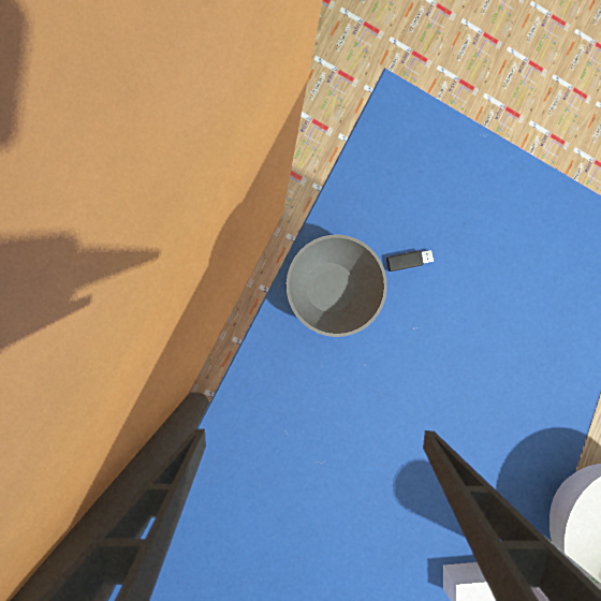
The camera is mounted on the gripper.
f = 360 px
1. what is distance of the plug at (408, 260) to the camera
About 0.381 metres.
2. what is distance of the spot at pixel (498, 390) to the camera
About 0.398 metres.
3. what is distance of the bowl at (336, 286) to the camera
About 0.378 metres.
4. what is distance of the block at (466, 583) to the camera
About 0.365 metres.
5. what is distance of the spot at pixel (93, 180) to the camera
About 0.156 metres.
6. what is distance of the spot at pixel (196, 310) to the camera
About 0.561 metres.
